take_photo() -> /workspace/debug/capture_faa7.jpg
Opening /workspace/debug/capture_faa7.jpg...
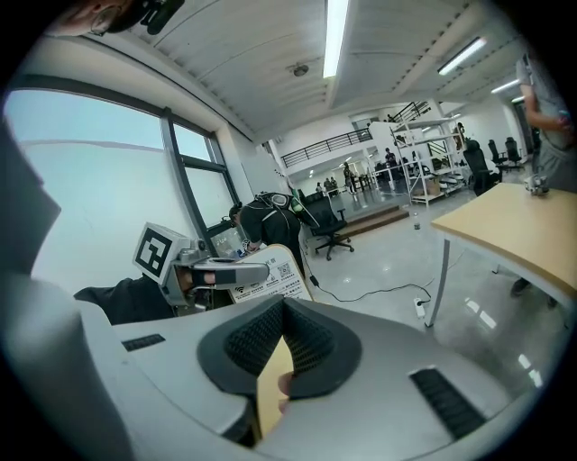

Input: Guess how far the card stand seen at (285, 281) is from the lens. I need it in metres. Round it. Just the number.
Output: 0.2
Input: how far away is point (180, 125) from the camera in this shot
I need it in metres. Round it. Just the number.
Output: 1.2
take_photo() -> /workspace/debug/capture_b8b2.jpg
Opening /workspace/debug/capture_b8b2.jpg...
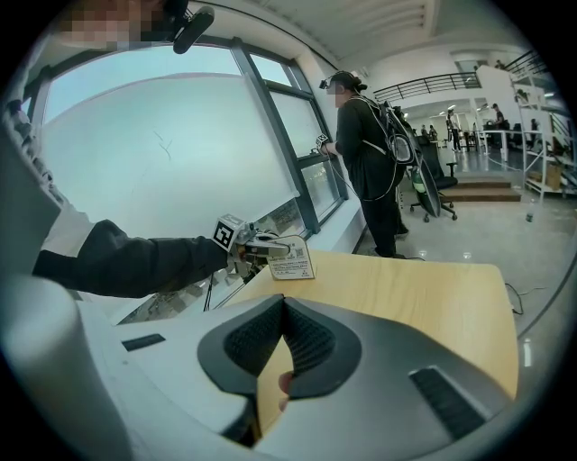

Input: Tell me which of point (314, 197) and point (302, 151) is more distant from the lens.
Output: point (314, 197)
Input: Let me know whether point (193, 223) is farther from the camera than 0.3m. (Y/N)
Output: Y
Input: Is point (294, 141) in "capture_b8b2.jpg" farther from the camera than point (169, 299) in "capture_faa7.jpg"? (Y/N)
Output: Y
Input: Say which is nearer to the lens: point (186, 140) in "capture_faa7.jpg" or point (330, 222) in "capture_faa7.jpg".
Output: point (186, 140) in "capture_faa7.jpg"
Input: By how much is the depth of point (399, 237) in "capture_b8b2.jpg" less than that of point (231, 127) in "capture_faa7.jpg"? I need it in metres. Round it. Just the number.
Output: 0.7
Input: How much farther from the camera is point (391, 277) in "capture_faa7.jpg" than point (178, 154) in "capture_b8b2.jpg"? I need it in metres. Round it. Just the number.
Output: 0.6
